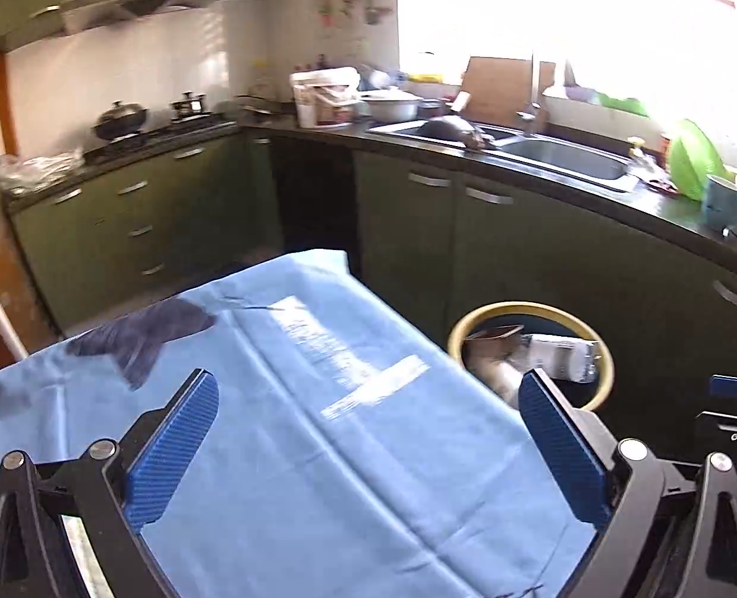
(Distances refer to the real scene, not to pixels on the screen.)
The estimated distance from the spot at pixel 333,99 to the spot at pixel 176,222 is 1035 mm.
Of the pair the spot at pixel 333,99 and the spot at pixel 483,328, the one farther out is the spot at pixel 333,99.
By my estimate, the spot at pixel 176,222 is 1642 mm from the camera.
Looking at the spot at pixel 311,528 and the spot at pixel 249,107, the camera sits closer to the spot at pixel 311,528.
